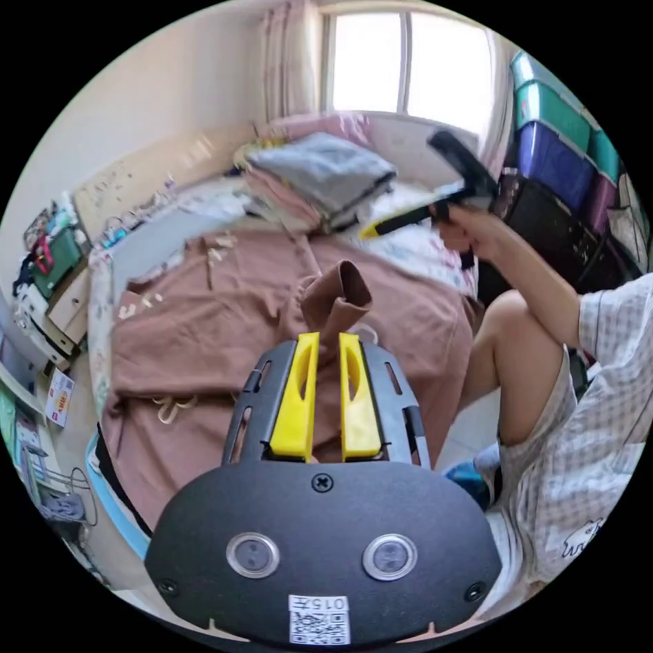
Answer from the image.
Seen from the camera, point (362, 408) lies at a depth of 3 in.
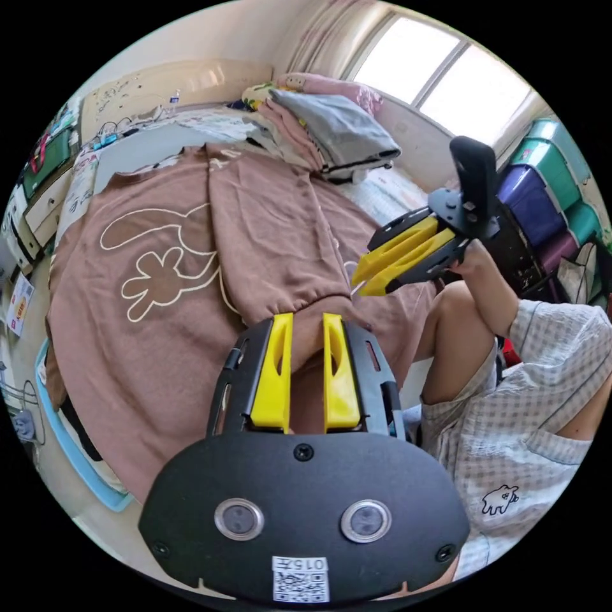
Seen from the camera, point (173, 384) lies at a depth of 5 in.
